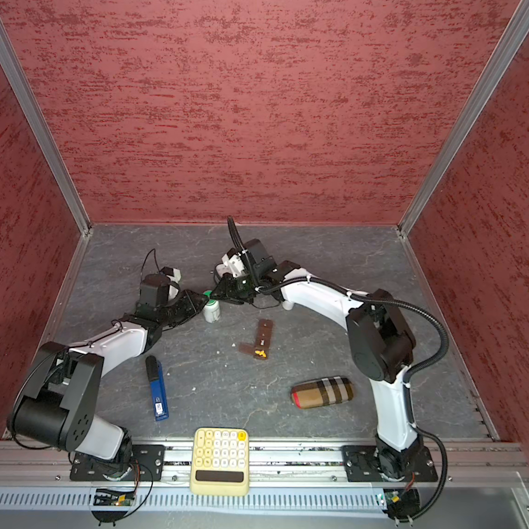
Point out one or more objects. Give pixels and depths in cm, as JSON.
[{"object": "brown weekly pill organizer", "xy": [260, 350], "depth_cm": 92.6}, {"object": "plaid checkered pouch", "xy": [316, 393], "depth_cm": 82.8}, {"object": "yellow calculator", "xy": [220, 459], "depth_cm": 74.3}]
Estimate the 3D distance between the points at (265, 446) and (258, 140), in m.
0.820
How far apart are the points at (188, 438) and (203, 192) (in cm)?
74.9
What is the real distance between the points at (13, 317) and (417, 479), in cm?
104.4
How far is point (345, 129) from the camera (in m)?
0.966
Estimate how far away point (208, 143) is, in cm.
100.2
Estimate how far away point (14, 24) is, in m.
0.782
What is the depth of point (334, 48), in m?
0.800
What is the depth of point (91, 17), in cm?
76.0
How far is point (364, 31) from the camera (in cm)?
77.5
